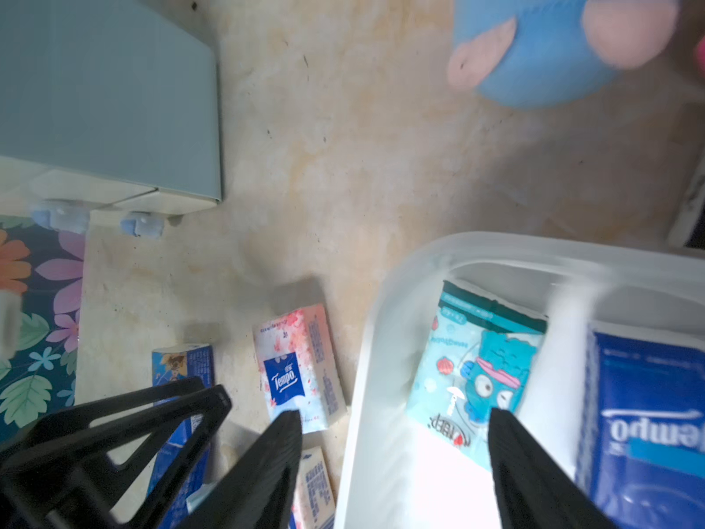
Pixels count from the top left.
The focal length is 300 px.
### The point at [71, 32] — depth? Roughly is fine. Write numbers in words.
Eight inches

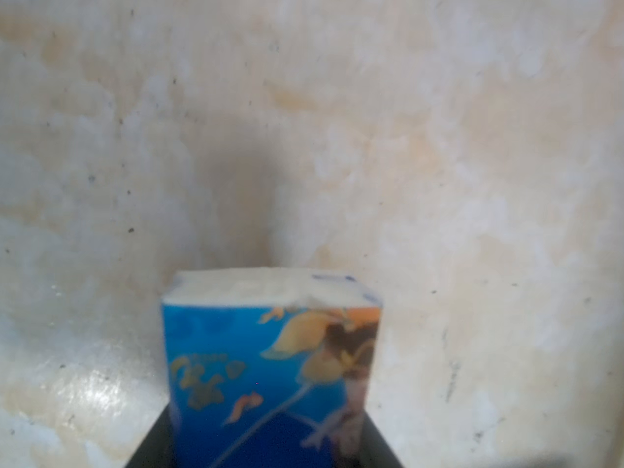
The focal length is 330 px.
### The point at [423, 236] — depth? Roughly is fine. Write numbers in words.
Five inches

